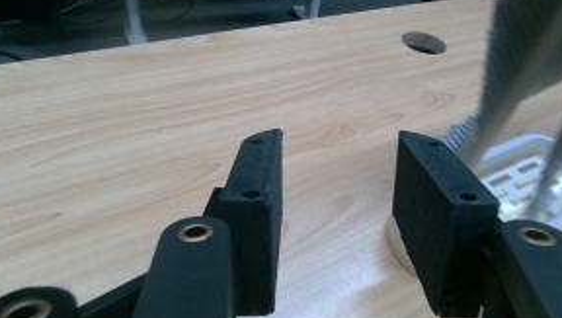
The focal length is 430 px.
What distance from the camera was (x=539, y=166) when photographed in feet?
0.99

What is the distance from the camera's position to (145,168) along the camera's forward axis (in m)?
0.28

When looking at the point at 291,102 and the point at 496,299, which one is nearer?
the point at 496,299

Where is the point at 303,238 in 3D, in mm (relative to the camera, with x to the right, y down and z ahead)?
(14, 48, 255)

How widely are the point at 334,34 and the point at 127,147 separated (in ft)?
0.84

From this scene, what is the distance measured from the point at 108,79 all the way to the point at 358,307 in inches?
10.42

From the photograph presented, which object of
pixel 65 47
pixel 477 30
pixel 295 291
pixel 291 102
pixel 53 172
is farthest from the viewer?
pixel 65 47

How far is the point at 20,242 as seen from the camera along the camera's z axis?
0.24 metres

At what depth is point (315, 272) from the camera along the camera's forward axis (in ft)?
0.78

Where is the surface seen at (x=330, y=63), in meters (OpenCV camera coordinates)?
(0.048, -0.092, 0.404)

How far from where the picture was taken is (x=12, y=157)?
28.1 centimetres

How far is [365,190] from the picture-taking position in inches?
11.34

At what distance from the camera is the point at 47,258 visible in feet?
0.76

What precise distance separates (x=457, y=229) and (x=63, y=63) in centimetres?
37.0

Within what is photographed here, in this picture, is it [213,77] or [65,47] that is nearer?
[213,77]

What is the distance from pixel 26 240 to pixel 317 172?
178 mm

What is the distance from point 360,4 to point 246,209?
2.18 meters

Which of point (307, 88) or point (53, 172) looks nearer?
point (53, 172)

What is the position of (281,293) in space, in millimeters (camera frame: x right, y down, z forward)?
(1, 72, 229)

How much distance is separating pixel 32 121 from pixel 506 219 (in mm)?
329

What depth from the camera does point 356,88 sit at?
0.38 metres

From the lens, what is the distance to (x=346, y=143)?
321mm

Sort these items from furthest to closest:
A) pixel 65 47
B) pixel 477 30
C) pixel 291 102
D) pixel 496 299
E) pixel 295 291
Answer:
1. pixel 65 47
2. pixel 477 30
3. pixel 291 102
4. pixel 295 291
5. pixel 496 299
